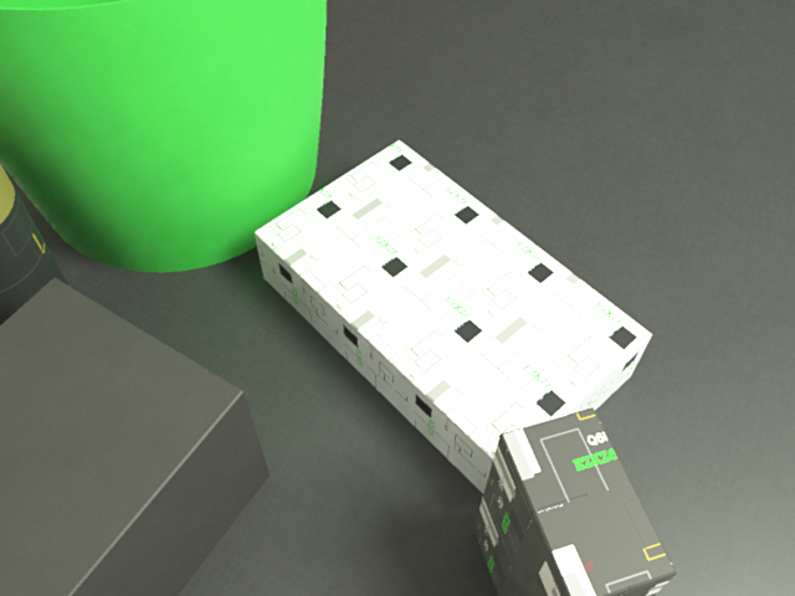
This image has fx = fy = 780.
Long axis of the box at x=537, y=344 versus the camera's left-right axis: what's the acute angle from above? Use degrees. 47 deg
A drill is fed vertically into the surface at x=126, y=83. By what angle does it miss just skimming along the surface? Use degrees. 3 deg
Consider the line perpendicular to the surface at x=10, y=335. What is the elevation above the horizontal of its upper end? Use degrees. 90 deg
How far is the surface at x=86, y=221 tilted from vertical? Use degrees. 7 deg
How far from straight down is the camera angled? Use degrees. 35 deg
